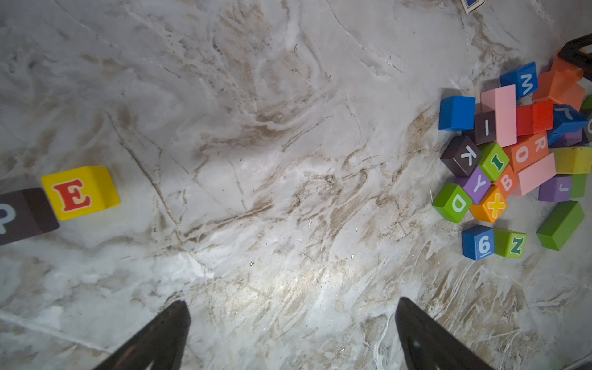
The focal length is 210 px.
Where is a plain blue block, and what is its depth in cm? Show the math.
Position in the image: (457, 107)
Edge pixels: (440, 112), (474, 114)
Size in pixels = sqrt((474 - 440)**2 + (114 - 112)**2) = 34 px
Actual size ~ 3.4 cm
Depth = focal length * actual size / size in pixels = 210 * 3.4 / 34 = 21.0 cm
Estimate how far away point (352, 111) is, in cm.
19.9
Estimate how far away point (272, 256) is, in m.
0.194
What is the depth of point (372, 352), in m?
0.234
